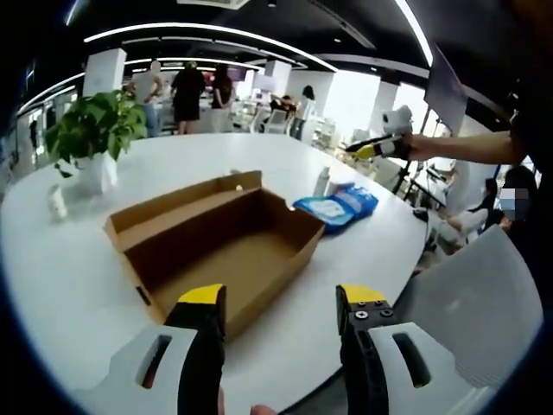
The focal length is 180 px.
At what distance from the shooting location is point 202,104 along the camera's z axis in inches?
100.68

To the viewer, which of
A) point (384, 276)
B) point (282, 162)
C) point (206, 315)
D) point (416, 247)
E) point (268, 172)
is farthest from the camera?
point (282, 162)

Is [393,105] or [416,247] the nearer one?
[416,247]

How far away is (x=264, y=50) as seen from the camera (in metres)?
4.19

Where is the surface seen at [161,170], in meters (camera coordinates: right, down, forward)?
(-0.416, -0.122, 0.519)

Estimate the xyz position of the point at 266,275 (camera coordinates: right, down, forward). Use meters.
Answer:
(-0.028, 0.118, 0.300)

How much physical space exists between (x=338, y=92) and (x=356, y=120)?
3.787ft

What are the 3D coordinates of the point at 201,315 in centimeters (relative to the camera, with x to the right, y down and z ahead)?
(-3.9, 5.2, 7.0)

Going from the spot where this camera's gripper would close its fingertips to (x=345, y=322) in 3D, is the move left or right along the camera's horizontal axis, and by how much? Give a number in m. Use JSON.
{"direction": "right", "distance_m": 0.034}

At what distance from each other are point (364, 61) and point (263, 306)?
5.66m

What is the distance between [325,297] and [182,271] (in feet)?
0.81

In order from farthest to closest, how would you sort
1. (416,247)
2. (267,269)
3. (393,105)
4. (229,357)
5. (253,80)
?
1. (393,105)
2. (253,80)
3. (416,247)
4. (267,269)
5. (229,357)

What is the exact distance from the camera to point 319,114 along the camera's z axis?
509.2 centimetres

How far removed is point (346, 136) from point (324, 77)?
89.59 inches

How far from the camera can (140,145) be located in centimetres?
68.2

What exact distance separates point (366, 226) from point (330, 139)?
452.9 cm

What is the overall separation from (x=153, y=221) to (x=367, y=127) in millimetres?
5320

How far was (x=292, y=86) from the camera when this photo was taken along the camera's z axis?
5551mm

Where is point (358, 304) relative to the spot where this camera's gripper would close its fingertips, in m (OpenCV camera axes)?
(0.041, 0.000, -0.045)

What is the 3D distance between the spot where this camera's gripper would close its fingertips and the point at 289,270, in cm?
12.5

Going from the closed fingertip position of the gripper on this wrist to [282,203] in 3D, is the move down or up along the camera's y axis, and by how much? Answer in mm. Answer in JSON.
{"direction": "up", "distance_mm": 56}

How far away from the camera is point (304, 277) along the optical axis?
0.32 metres

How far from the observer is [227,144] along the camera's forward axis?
0.87 meters

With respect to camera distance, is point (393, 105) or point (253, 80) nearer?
point (253, 80)

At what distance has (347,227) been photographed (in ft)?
1.58

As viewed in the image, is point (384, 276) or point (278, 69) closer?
point (384, 276)

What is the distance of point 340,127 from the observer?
15.904ft
